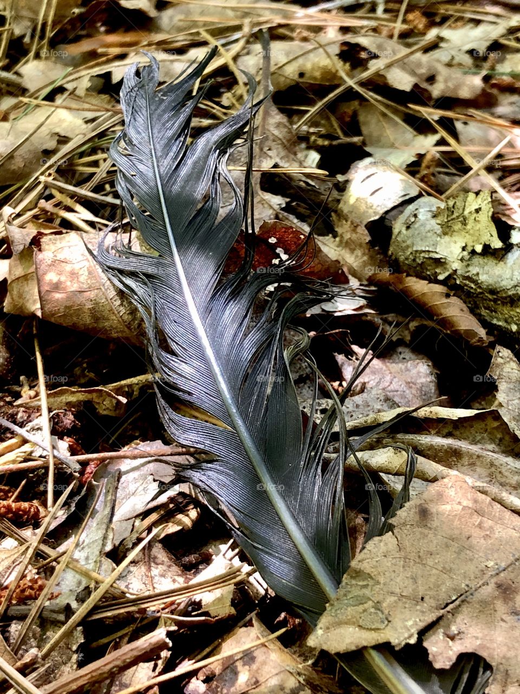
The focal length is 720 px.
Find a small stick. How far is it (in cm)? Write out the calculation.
Position in the image: (45, 416)
Edge pixels: (35, 317), (52, 507)
Apparent span = sqrt((52 - 35)^2 + (507 - 317)^2) = 191 px
Physical span ≈ 4.7 cm
Distance from the camera = focal length * physical span / apparent span = 720 * 4.7 / 191 = 17.7 cm
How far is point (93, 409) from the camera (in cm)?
18.5
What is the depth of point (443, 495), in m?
0.146
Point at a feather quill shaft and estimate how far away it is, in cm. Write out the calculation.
Position in the image: (237, 418)
Edge pixels: (147, 109), (331, 598)
Apparent span = sqrt((331 - 147)^2 + (598 - 109)^2) = 522 px
Physical span ≈ 11.3 cm
Distance from the camera = focal length * physical span / apparent span = 720 * 11.3 / 522 = 15.6 cm
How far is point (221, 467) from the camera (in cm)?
16.2
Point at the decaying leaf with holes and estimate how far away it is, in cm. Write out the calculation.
Position in the image: (66, 285)
Edge pixels: (7, 231), (138, 338)
Apparent span = sqrt((138 - 7)^2 + (338 - 231)^2) = 169 px
Physical span ≈ 4.4 cm
Distance from the camera = focal length * physical span / apparent span = 720 * 4.4 / 169 = 18.7 cm
